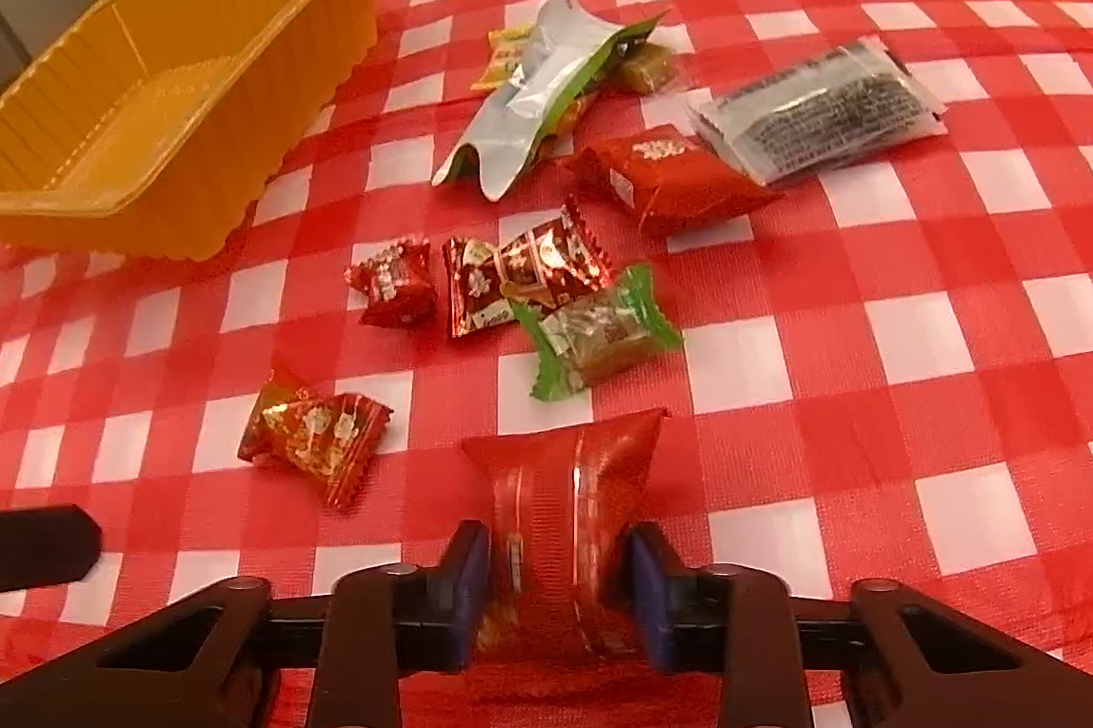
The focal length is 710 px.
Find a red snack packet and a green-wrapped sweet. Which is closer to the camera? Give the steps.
Red snack packet: at (560, 500), depth ≈ 13.0 cm
Green-wrapped sweet: at (603, 333), depth ≈ 19.2 cm
Comparison: 13.0 < 19.2
Closer to the camera: red snack packet
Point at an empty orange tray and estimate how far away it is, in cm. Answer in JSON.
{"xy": [179, 90], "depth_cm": 37.2}
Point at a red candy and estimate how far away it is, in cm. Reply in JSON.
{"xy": [317, 433], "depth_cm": 19.4}
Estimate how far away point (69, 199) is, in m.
0.203
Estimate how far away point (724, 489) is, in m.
0.175
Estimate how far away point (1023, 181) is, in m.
0.202
